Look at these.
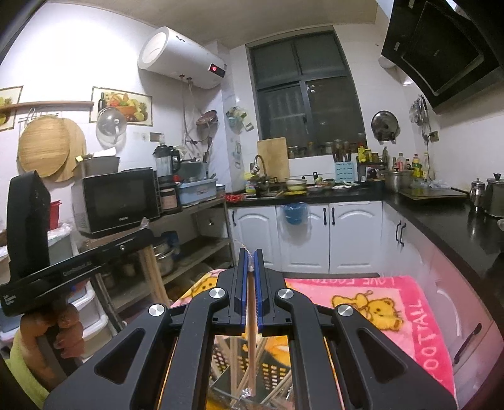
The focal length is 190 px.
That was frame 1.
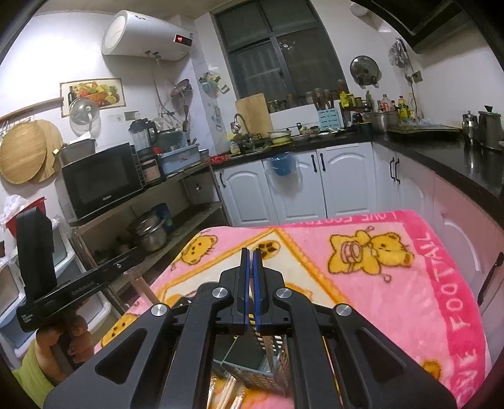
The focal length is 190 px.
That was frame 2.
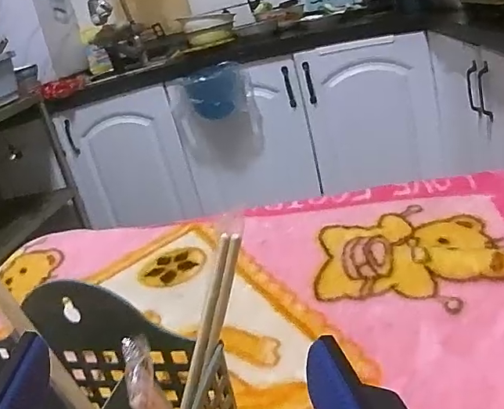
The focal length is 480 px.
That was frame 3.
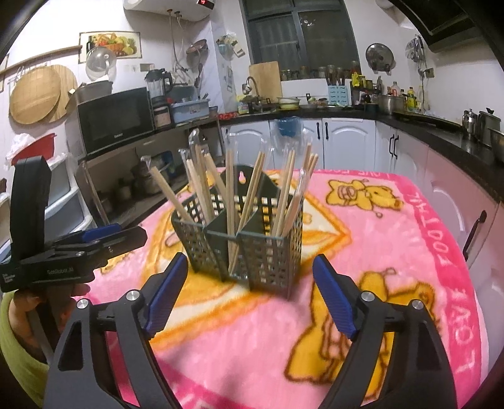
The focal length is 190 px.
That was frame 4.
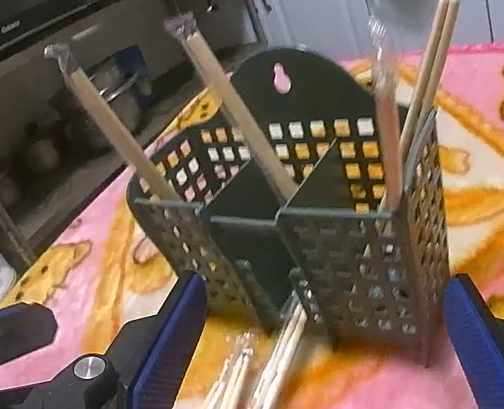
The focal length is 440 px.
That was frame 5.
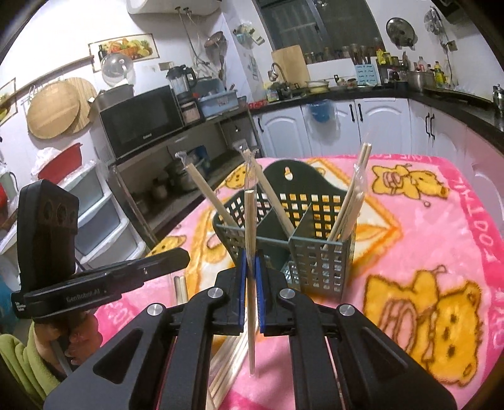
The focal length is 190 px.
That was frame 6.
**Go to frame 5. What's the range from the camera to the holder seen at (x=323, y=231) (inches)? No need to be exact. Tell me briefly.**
About 8 inches.

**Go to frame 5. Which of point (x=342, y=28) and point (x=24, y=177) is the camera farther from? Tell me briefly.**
It's point (x=342, y=28).

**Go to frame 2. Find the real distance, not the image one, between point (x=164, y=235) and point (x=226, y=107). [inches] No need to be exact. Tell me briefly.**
~59 inches

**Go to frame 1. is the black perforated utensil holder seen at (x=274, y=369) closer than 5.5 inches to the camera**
no

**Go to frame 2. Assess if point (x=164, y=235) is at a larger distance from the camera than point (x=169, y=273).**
yes

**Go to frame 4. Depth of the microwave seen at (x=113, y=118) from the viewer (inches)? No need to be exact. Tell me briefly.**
Depth: 27 inches.

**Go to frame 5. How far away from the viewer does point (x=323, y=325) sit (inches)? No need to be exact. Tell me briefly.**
Maybe 10 inches.

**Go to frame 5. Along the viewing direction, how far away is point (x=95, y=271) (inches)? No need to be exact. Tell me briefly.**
The camera is 17 inches from point (x=95, y=271).

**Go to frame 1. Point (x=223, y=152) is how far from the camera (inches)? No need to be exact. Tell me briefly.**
I'd estimate 74 inches.

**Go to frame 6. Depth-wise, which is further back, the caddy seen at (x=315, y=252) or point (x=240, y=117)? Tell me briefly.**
Point (x=240, y=117), by depth.

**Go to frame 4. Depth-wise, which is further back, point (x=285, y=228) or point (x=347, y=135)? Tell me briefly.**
Point (x=347, y=135) sits farther back.

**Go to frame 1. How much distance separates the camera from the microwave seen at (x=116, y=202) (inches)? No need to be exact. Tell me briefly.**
That's 30 inches.

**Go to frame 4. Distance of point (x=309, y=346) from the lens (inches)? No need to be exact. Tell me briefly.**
It's roughly 7 inches from the lens.

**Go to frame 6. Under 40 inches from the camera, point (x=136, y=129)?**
yes

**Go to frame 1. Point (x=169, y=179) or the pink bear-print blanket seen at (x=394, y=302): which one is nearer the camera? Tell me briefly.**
Pretty sure it's the pink bear-print blanket seen at (x=394, y=302).

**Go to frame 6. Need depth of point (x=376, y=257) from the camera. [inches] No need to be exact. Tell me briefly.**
Depth: 9 inches.

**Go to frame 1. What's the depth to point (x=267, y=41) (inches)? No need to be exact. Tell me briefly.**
I'd say 69 inches.

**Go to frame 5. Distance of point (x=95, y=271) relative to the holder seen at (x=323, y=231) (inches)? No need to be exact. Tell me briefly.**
12 inches

